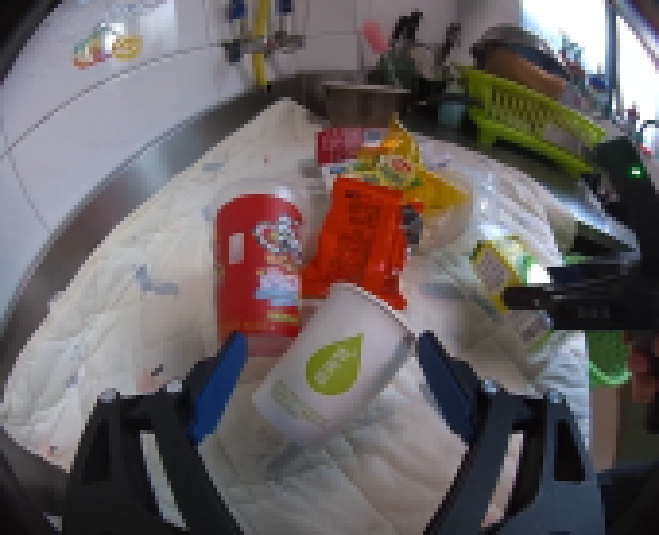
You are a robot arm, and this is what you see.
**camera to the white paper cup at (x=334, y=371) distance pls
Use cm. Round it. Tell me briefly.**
The white paper cup at (x=334, y=371) sits about 11 cm away.

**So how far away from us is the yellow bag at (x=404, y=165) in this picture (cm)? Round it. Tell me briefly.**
It's 21 cm away.

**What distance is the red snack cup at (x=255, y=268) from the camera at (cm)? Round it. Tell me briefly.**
Approximately 15 cm.

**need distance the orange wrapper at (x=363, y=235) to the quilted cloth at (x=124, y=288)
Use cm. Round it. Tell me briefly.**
Close to 25 cm.

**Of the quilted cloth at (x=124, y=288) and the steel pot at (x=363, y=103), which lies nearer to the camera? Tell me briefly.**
The quilted cloth is nearer the lens.

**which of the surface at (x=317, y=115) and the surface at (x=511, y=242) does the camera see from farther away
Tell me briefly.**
The surface at (x=317, y=115).

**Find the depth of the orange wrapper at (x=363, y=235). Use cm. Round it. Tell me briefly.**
Estimated at 20 cm.

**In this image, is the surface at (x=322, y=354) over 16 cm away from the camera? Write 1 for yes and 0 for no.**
0

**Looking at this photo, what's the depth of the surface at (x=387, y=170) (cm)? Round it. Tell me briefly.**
It's roughly 21 cm from the lens.

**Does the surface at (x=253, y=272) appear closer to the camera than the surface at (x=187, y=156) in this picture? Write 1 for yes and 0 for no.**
1

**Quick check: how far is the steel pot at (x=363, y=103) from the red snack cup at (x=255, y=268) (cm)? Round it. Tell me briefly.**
They're about 40 cm apart.

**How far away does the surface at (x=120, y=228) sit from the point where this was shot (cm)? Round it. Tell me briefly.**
The depth is 20 cm.

